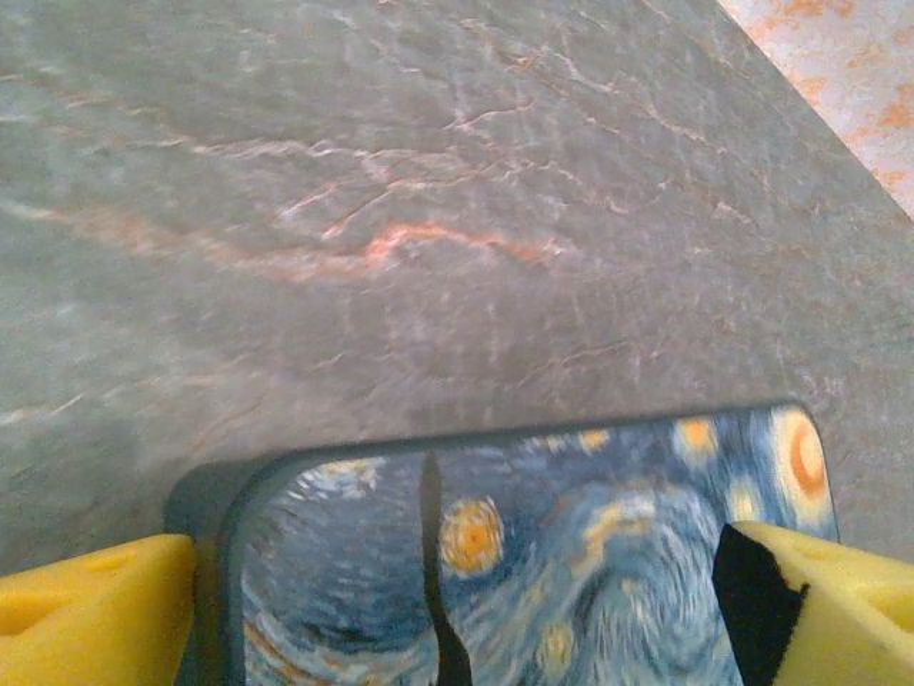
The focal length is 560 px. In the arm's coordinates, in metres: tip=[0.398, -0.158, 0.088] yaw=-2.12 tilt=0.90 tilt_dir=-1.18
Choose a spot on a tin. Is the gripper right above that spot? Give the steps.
Tin: pixel (571, 558)
Where the gripper would land: (454, 551)
Offset right in the picture ≈ 0.027 m
Offset up in the picture ≈ -0.004 m
Picture right, in the arm's axes = (cos(yaw), sin(yaw)) = (cos(-2.12), sin(-2.12)) = (-0.522, -0.853)
Picture up, in the arm's axes = (-sin(yaw), cos(yaw)) = (0.853, -0.522)
Move = offset right × picture right + offset up × picture up = 0.027 × (-0.522, -0.853) + (-0.004) × (0.853, -0.522) = (-0.018, -0.021) m
New position = tip + move = (0.398, -0.158) + (-0.018, -0.021) = (0.380, -0.179) m
Distance to move = √((-0.018)² + (-0.021)²) = 0.028 m
Lined up (within 0.02 m)? 0.028 ≥ 0.02, so no
